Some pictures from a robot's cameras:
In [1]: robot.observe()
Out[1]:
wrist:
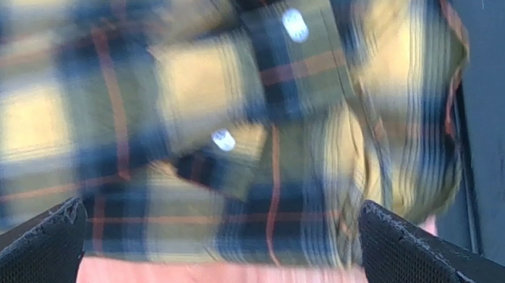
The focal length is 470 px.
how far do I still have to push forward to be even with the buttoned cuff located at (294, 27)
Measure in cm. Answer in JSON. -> {"estimate_cm": 19.2}
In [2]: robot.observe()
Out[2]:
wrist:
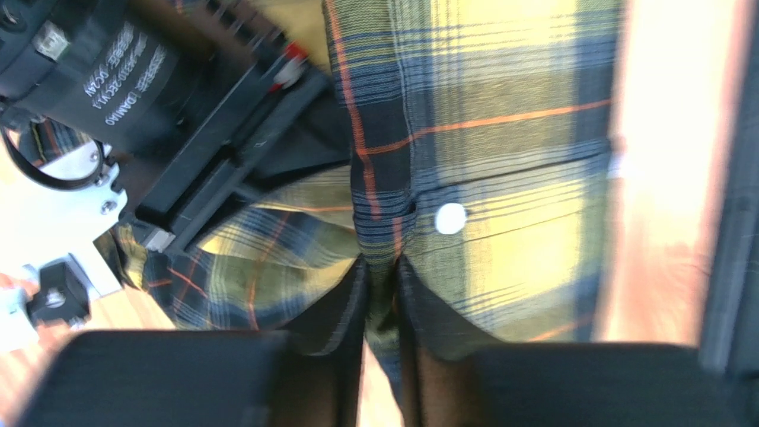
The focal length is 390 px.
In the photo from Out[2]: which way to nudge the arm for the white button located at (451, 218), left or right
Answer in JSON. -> {"estimate": "right"}
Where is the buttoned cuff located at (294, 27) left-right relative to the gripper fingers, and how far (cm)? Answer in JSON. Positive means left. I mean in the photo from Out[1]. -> {"left_cm": -4.8}
